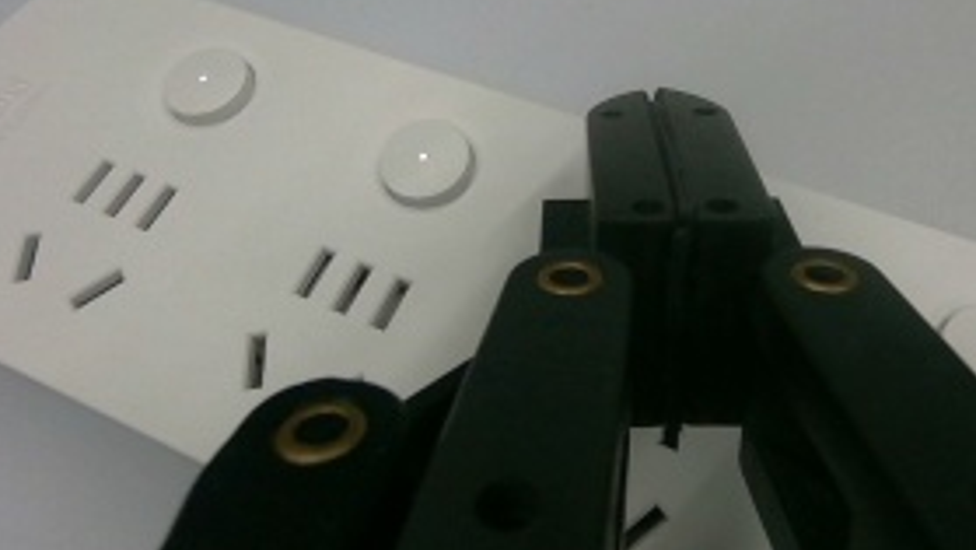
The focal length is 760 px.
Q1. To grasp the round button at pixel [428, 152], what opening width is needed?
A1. 1.5 centimeters

